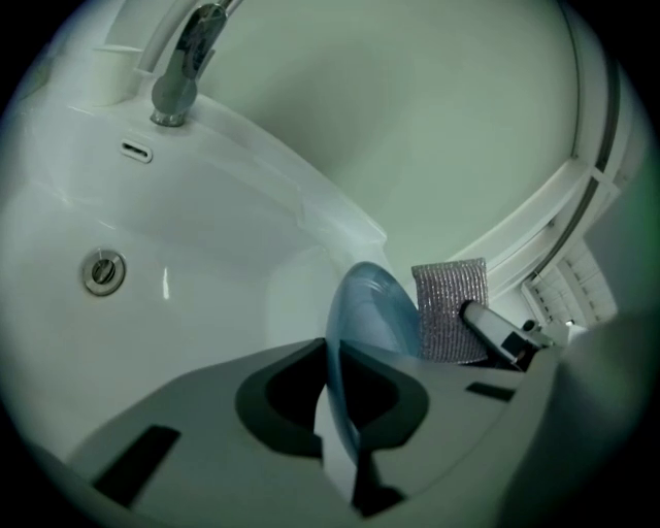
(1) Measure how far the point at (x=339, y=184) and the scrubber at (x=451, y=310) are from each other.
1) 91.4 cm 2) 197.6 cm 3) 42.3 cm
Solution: 3)
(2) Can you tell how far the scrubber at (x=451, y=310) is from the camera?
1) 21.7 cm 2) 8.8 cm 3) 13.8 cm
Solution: 3)
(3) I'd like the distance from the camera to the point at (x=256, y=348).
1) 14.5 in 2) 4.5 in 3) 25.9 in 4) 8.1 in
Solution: 4)
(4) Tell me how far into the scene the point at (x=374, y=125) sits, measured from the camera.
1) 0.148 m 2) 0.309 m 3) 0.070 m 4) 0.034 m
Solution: 2)
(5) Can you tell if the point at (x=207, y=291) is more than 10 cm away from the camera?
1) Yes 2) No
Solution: 1)
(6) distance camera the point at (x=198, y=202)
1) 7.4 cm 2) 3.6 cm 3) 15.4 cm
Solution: 3)
